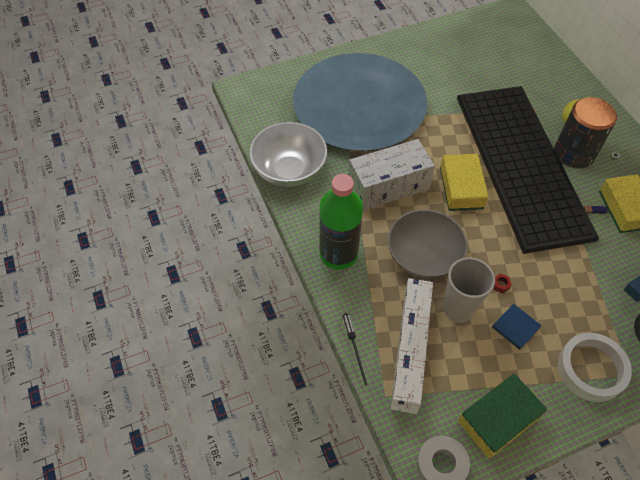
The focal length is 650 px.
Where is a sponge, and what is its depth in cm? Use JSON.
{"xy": [623, 201], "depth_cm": 108.1}
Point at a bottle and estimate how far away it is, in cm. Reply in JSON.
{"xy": [340, 224], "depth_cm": 94.0}
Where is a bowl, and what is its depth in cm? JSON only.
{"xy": [426, 243], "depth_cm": 107.2}
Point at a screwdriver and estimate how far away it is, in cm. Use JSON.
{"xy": [351, 337], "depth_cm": 97.4}
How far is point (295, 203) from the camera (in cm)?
112.1
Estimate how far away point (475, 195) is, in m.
1.085
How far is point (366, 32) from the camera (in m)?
2.429
